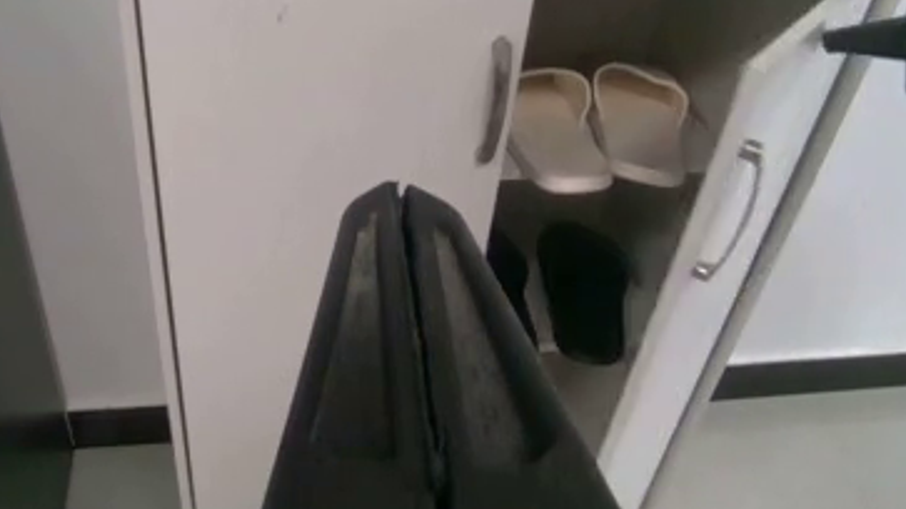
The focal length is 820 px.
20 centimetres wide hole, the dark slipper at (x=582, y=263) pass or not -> yes
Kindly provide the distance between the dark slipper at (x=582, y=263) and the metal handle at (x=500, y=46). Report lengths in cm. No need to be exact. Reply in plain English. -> About 41 centimetres, straight-line.
